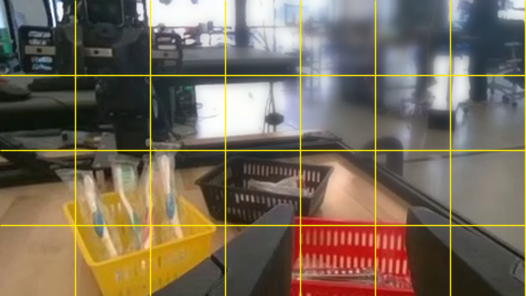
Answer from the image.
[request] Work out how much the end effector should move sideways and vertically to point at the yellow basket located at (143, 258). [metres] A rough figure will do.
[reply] left 0.16 and down 0.17
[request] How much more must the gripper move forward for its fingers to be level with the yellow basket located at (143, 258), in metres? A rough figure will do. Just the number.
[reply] 0.22
